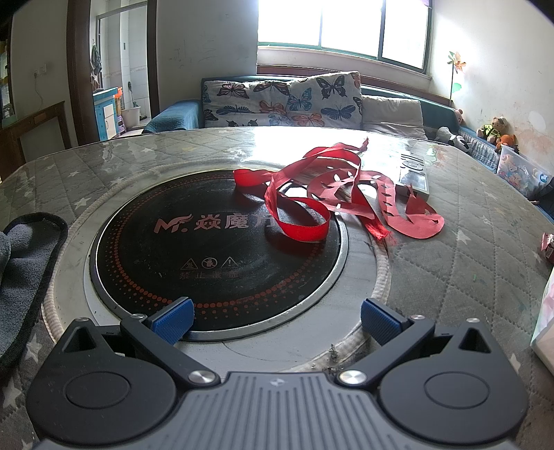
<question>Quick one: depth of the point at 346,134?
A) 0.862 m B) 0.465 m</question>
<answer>B</answer>
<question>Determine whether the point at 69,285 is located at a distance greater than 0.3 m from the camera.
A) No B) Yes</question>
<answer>A</answer>
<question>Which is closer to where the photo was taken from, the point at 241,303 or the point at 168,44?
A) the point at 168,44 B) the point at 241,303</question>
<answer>B</answer>
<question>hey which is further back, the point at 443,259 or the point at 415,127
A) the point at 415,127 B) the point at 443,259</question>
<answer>A</answer>
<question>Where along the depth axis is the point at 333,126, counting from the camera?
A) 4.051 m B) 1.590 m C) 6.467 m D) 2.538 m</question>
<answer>B</answer>
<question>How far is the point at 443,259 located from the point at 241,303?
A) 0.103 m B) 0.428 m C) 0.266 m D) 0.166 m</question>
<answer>D</answer>
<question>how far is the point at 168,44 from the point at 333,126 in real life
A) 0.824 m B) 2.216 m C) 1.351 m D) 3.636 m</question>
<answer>C</answer>
